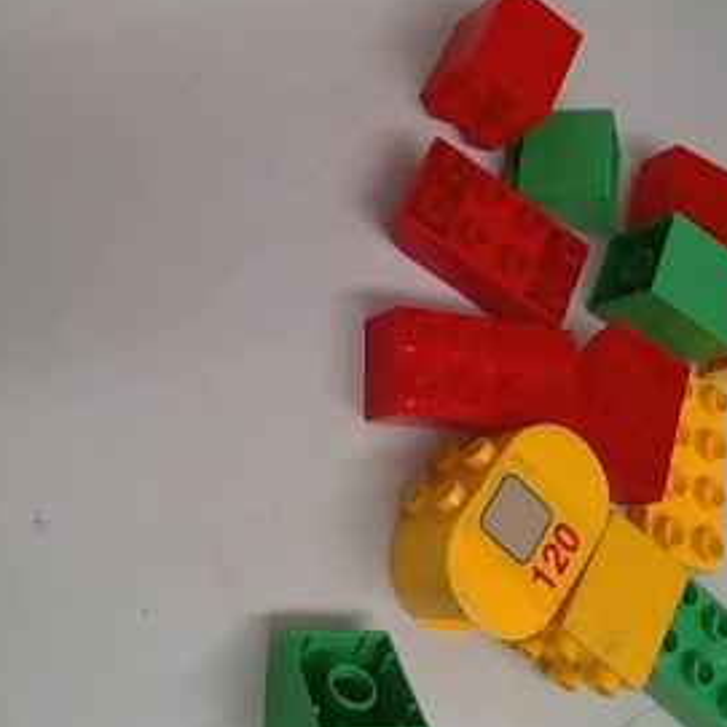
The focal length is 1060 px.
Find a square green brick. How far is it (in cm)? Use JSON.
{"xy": [344, 720], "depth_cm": 26.2}
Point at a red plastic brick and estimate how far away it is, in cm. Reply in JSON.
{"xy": [497, 76], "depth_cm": 32.7}
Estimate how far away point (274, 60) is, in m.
0.332
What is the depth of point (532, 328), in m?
0.320
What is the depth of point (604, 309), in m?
0.350
